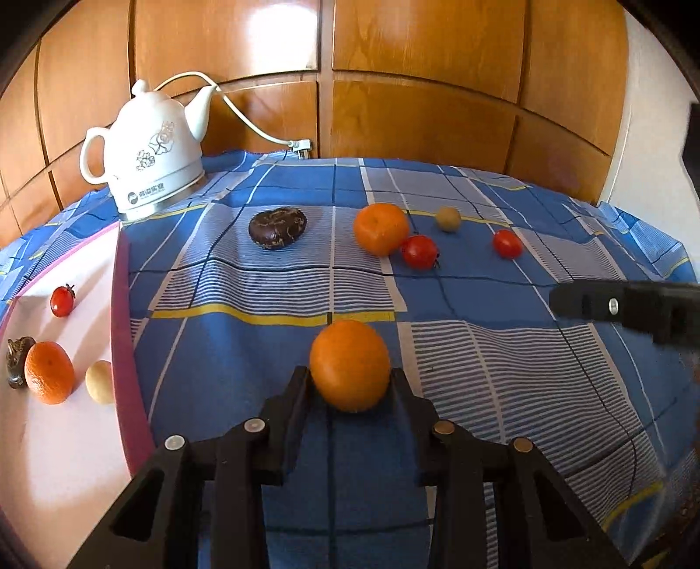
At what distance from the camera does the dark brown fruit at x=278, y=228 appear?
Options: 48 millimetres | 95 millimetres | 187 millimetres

187 millimetres

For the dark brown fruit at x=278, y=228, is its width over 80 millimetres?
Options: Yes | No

No

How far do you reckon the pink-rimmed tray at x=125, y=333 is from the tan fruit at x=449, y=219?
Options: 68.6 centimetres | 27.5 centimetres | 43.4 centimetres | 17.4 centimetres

27.5 centimetres

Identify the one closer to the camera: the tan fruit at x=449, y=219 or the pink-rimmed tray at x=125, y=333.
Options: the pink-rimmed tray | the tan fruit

the pink-rimmed tray

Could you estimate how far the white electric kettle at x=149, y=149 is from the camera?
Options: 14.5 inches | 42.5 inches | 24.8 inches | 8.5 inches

8.5 inches

